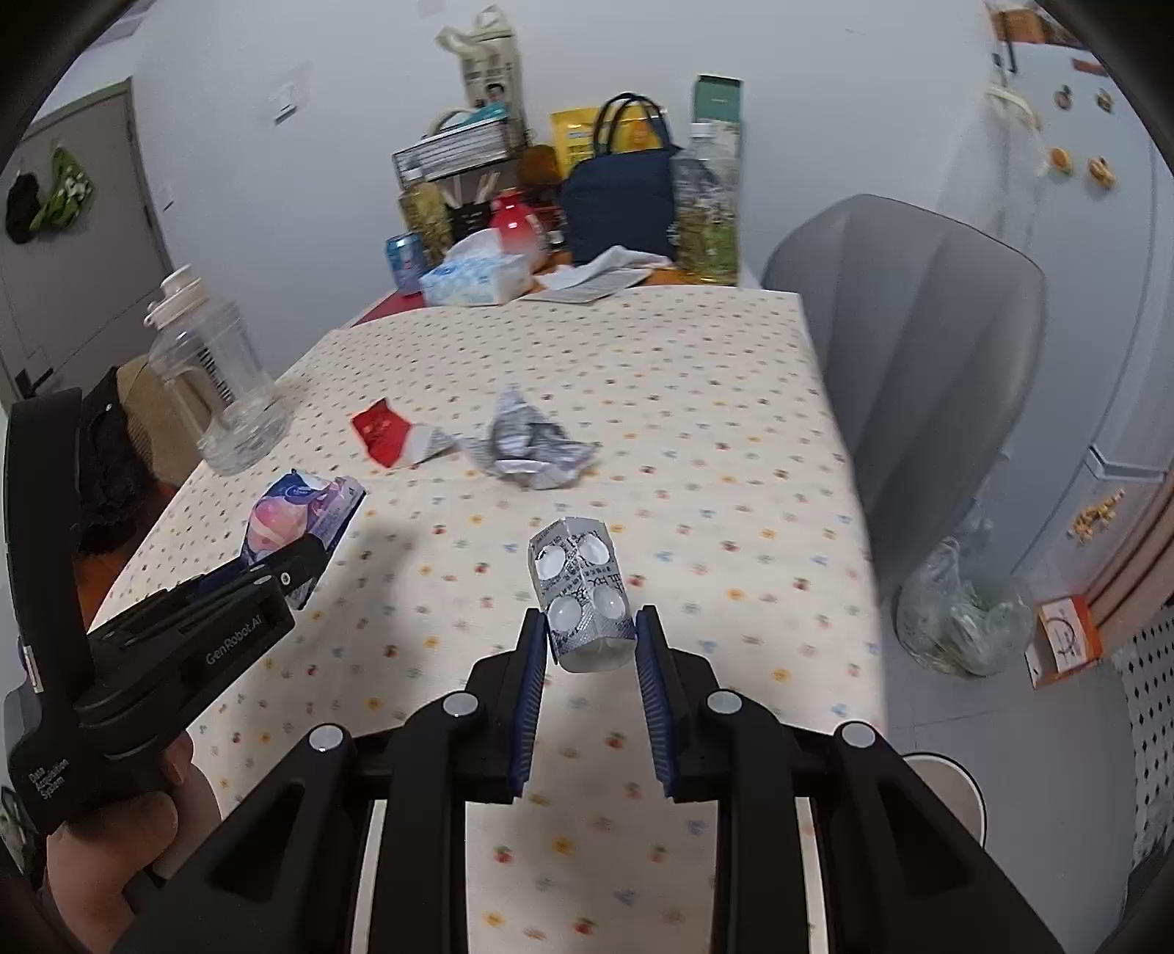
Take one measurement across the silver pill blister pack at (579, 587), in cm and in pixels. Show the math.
True span ≈ 4.9 cm
Endpoints: (561, 519), (602, 670)
Span in the image = √((602 - 561)² + (670 - 519)²) = 156 px
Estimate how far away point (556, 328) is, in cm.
47.6
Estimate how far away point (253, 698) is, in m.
0.199
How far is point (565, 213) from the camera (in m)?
0.597
